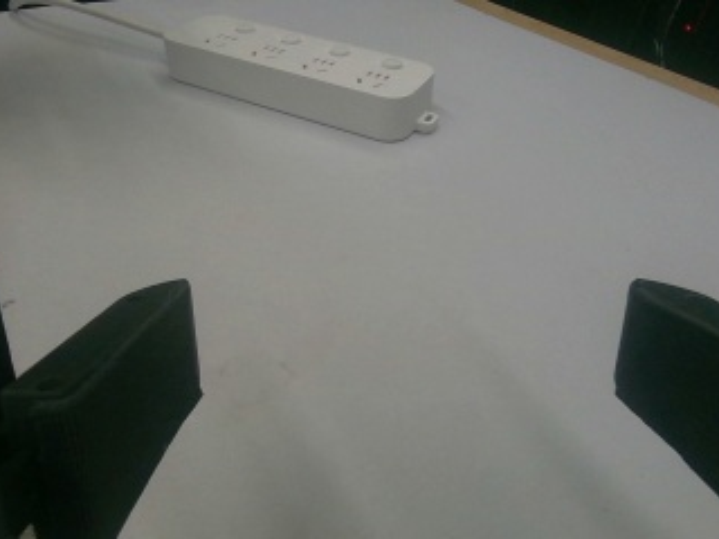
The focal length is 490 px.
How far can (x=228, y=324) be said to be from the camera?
0.664ft

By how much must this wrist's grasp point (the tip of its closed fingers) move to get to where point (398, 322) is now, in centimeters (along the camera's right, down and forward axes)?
(0.9, 1.6, 9.8)

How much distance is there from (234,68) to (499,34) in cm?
30.6

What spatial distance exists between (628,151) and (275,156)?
0.793 feet

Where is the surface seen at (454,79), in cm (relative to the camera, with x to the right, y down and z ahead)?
(8.1, -16.0, 41.2)

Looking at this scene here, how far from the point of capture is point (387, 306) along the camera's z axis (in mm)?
217

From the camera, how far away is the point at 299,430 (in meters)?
0.171

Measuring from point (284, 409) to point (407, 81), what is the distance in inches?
9.05

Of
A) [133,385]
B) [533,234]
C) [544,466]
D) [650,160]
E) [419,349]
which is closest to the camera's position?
[133,385]

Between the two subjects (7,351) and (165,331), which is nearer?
(165,331)

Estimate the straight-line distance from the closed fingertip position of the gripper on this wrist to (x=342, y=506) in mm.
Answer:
80

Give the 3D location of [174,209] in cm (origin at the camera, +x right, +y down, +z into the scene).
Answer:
(-9.7, -3.1, 25.5)

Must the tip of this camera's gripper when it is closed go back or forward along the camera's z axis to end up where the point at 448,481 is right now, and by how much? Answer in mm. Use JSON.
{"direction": "forward", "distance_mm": 49}

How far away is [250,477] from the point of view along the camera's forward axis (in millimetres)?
157

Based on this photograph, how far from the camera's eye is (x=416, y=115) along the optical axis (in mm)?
325

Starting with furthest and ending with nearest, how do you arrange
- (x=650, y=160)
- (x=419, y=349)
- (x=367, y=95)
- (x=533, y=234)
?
(x=650, y=160)
(x=367, y=95)
(x=533, y=234)
(x=419, y=349)

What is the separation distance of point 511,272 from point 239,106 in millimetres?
226

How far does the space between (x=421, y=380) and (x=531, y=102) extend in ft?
0.940

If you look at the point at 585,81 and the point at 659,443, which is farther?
the point at 585,81

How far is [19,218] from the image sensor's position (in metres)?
0.241

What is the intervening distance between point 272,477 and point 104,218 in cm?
16.3

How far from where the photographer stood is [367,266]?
23.5 cm

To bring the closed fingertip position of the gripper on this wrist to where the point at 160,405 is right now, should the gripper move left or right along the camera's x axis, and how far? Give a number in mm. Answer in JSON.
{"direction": "left", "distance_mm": 39}

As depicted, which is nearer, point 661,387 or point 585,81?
point 661,387

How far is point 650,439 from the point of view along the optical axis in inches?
6.99

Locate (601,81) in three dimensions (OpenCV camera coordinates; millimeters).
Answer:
(213, -166, 430)

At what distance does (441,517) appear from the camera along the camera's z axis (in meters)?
0.153
